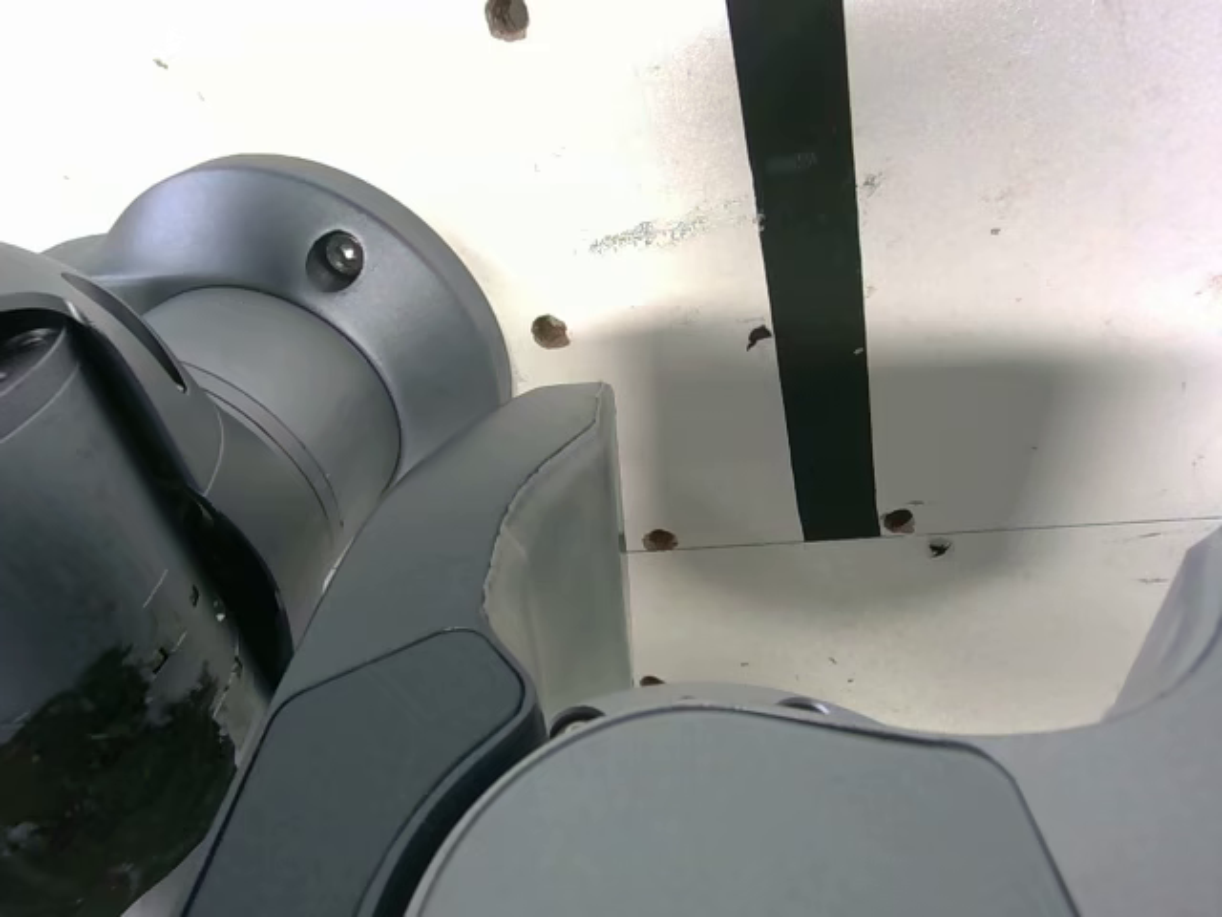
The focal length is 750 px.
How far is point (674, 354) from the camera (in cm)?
17.8
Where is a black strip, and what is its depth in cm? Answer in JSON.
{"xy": [812, 268], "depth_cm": 16.0}
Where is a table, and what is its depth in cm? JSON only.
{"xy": [1070, 191], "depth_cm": 14.2}
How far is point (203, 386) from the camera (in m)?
0.127
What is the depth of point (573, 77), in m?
0.145
